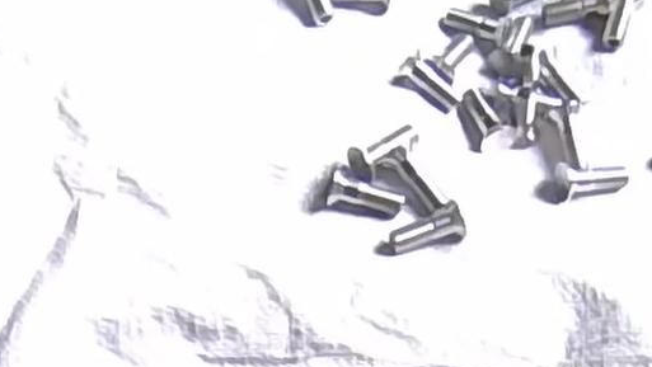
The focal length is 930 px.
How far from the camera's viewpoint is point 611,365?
1.300ft

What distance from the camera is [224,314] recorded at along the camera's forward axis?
410 millimetres

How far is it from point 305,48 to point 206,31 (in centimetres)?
5.1

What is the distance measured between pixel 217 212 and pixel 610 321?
0.605ft

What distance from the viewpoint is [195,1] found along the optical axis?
0.493 meters

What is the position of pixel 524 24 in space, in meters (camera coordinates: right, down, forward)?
(0.107, -0.085, 0.502)

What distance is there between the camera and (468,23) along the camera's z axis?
501mm

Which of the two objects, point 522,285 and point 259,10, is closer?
point 522,285

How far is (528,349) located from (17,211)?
235mm

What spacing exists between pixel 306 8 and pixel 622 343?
23.2 centimetres

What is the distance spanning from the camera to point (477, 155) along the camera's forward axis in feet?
1.518

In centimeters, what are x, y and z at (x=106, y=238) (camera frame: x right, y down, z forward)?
(-9.7, 2.5, 42.2)

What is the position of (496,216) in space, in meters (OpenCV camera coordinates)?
(0.082, 0.016, 0.440)

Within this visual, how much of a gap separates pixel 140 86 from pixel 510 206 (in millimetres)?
190

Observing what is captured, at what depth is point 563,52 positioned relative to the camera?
1.614ft

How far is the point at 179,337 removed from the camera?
0.409 m

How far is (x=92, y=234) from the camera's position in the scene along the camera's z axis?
1.384ft

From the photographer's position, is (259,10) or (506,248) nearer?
(506,248)

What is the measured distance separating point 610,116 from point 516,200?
7.3cm

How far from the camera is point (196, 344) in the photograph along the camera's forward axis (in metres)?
0.409
